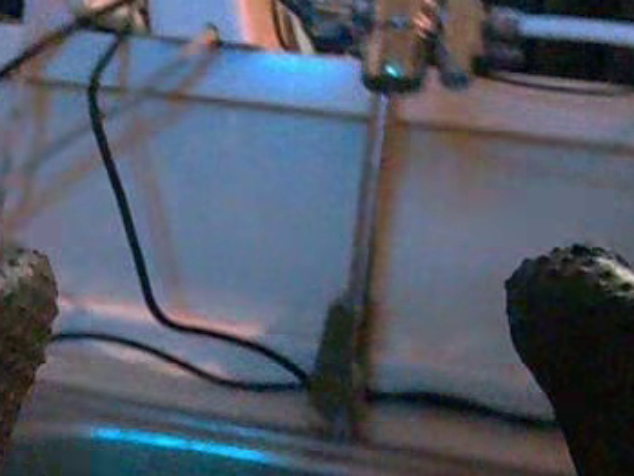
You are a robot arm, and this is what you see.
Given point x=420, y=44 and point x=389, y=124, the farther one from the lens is point x=389, y=124.
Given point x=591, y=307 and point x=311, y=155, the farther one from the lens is point x=311, y=155.
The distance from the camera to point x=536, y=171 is 46.5 centimetres.
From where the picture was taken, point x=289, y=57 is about 45.1 centimetres away.
